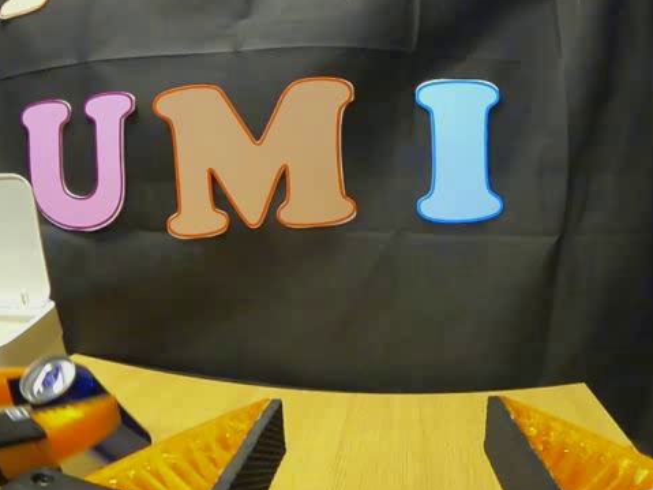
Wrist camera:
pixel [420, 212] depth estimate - 807 mm
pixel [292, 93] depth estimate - 790 mm
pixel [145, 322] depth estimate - 892 mm
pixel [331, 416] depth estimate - 742 mm
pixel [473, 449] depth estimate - 609 mm
